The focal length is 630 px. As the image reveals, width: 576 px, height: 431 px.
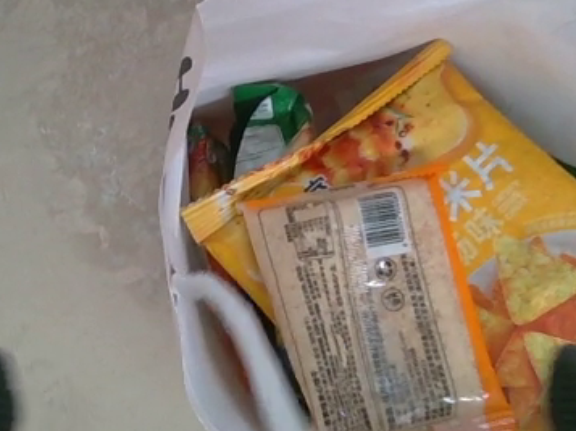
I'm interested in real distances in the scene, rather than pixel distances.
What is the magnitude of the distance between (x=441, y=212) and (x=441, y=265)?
0.79 inches

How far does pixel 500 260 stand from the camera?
24.4 centimetres

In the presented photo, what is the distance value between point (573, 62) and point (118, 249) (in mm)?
279

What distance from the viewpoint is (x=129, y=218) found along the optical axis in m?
0.399

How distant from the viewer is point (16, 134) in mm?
389

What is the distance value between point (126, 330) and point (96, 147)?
0.116m

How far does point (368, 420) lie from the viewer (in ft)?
0.706

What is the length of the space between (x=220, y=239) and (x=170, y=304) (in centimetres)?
17.7

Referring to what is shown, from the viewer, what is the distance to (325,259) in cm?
22.3

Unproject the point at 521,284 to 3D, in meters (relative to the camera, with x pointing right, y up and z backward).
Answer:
(0.088, -0.026, -0.241)

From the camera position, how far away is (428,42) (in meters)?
0.265

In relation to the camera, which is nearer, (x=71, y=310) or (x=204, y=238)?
(x=204, y=238)

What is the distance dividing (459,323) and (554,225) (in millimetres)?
57

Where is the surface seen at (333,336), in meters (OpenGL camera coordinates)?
(0.015, -0.041, -0.218)

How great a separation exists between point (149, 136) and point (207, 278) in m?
0.216

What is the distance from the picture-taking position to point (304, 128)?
25.4cm

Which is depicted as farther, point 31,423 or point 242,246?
point 31,423

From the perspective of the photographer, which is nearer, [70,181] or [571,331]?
[571,331]

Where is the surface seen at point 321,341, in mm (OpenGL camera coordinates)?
(11, -42, -217)

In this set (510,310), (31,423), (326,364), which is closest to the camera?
(326,364)

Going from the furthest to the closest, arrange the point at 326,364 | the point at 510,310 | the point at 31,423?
the point at 31,423 > the point at 510,310 > the point at 326,364

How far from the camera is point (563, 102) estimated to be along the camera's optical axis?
257 millimetres

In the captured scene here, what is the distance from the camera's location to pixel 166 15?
41.9 cm
